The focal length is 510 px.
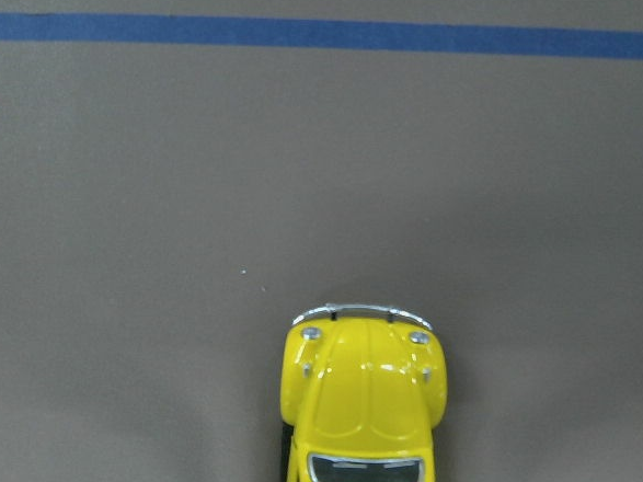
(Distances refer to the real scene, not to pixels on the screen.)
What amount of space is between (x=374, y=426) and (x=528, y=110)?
118 millimetres

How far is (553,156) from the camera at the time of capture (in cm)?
17.5

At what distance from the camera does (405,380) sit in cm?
14.1

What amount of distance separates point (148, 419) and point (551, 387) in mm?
133

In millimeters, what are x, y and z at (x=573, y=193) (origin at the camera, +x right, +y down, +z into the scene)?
(86, -16, 174)

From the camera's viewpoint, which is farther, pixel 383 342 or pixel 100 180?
pixel 100 180

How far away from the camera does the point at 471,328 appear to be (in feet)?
0.555

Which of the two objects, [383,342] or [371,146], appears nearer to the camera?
[383,342]

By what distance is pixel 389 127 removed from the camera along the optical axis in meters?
0.175

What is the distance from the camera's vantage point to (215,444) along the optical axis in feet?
0.538

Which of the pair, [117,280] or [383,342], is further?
[117,280]

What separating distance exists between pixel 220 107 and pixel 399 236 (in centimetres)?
7.5

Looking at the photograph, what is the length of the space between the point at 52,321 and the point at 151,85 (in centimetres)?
8.6

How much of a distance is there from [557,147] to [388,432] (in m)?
0.111

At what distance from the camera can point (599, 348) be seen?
0.170 metres

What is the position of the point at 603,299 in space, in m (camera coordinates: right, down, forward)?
(0.095, 0.020, 0.171)

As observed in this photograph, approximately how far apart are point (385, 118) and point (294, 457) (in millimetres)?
111

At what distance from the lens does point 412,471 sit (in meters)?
0.132

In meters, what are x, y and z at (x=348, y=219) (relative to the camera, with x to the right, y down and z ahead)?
(0.009, -0.007, 0.171)

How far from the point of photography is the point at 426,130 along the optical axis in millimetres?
175

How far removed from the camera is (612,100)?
0.177 metres
